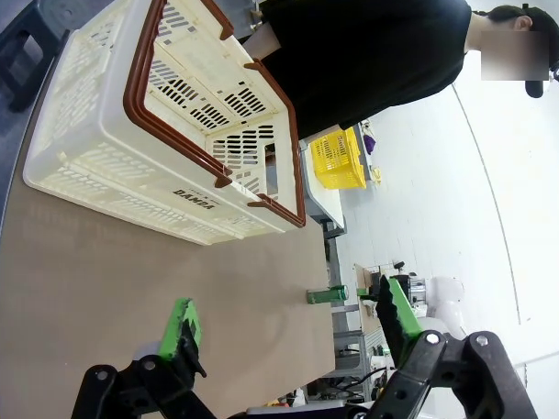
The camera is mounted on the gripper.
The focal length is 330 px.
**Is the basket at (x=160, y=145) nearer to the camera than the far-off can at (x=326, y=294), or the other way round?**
the basket

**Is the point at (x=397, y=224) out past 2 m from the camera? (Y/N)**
Y

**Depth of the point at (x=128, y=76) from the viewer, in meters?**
approx. 0.226 m

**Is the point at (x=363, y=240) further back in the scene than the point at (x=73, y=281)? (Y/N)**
Y

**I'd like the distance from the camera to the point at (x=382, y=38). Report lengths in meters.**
approx. 0.721 m

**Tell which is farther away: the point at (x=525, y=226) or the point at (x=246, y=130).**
the point at (x=525, y=226)

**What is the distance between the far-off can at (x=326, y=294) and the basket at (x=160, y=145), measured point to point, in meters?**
approx. 0.923 m

